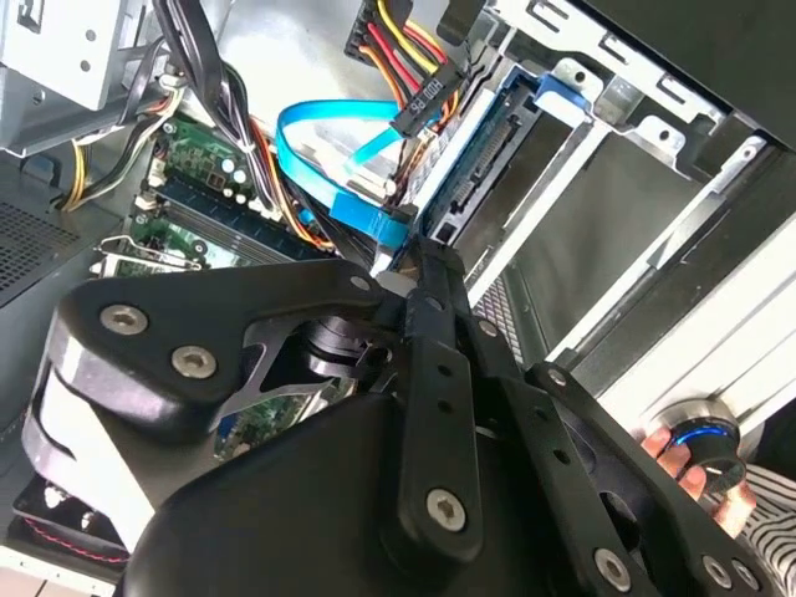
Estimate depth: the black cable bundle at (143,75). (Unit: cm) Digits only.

23

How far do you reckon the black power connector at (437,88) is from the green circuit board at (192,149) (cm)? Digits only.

24

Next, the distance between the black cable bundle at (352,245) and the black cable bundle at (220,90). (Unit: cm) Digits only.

10

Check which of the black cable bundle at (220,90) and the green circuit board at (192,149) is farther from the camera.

green circuit board

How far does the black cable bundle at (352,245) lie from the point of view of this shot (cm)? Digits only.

28

